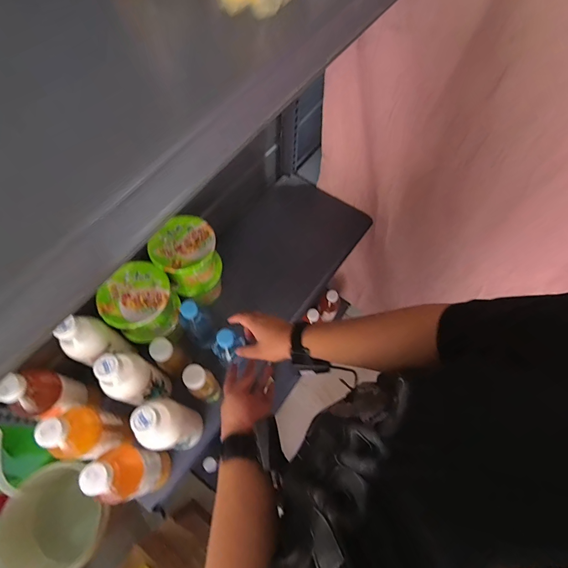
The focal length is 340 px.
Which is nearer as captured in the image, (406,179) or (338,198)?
(406,179)

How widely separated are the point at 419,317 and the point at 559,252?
20.52 inches

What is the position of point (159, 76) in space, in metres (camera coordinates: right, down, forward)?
(-0.135, -0.225, 0.368)

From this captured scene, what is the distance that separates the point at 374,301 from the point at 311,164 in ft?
2.049

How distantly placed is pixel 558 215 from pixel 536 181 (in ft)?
0.297

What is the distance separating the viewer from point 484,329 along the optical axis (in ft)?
1.195

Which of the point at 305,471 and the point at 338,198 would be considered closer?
the point at 305,471

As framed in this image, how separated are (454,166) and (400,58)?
0.260 meters

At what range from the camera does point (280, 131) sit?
933 millimetres

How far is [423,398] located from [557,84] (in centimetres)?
52.0

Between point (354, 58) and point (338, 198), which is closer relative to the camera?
point (354, 58)

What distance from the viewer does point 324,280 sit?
0.988 metres

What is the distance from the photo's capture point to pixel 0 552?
1.030m

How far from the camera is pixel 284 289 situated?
1.064 meters

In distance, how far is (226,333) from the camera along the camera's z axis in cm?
67.1

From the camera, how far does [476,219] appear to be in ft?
2.745

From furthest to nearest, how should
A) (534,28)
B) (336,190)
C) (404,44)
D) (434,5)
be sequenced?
(336,190), (404,44), (434,5), (534,28)

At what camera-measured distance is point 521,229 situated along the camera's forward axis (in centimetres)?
78.9

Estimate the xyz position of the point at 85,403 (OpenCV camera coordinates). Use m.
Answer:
(-0.396, 0.238, 0.678)

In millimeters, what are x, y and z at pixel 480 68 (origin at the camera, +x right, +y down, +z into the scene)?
(329, -361, 569)

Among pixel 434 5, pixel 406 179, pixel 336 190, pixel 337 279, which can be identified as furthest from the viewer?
pixel 337 279

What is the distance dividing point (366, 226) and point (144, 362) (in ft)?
2.339

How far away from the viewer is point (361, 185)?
944 millimetres
